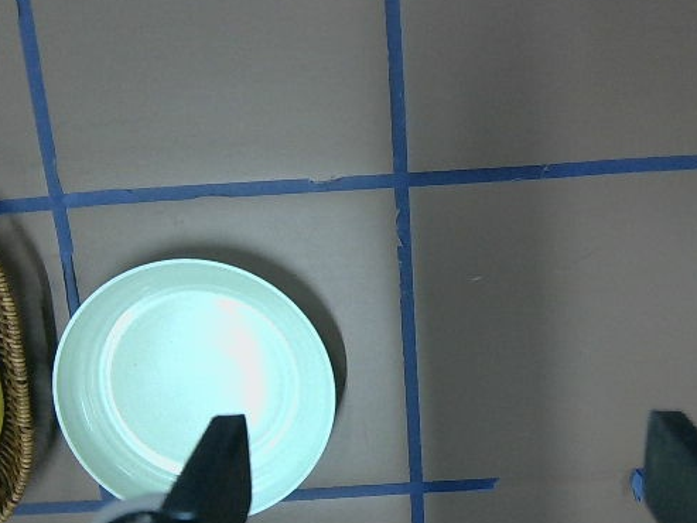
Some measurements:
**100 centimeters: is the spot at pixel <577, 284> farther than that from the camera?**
No.

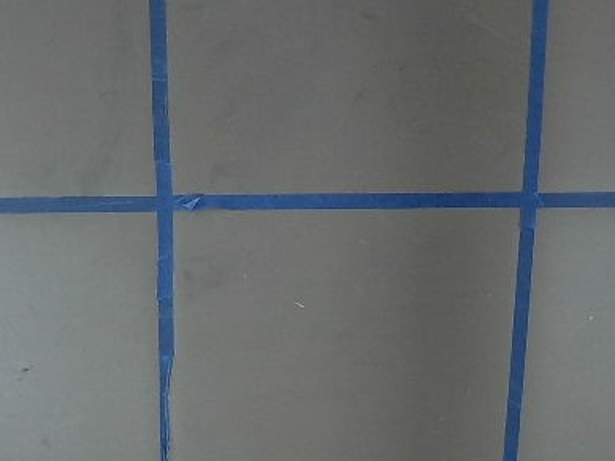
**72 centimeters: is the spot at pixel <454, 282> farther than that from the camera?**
No.

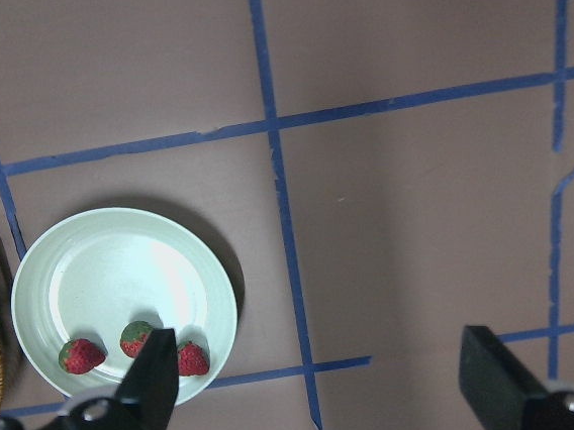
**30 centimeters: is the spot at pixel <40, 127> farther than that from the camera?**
Yes.

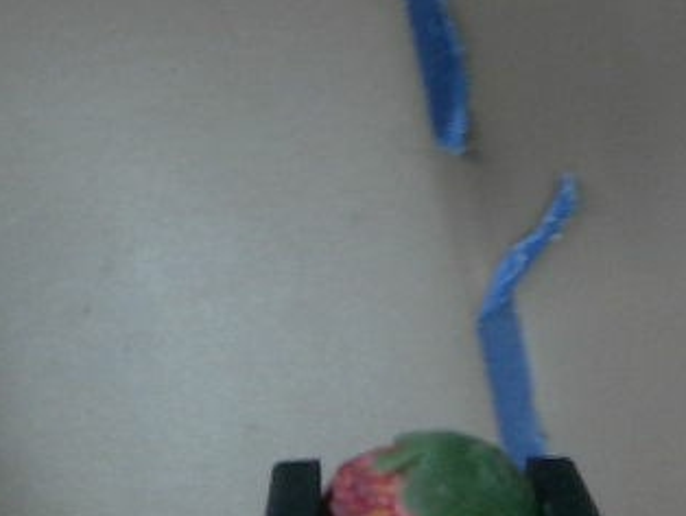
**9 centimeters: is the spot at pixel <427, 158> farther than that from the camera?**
Yes.

